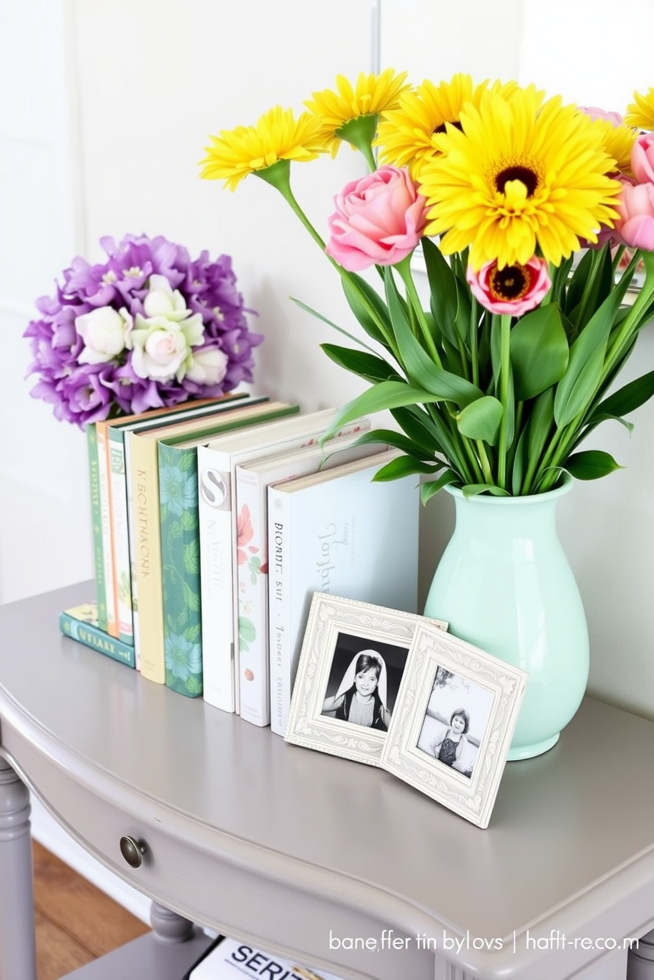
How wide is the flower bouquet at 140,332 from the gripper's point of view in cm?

For the flower bouquet at 140,332, the width is 20 cm.

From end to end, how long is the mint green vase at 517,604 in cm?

Tip to tip, the mint green vase at 517,604 measures about 19 cm.

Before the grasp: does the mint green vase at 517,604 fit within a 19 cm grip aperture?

yep

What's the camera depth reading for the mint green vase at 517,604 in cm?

In camera coordinates, the mint green vase at 517,604 has a depth of 125 cm.

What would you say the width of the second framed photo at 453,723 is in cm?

The estimated width of the second framed photo at 453,723 is 9 cm.

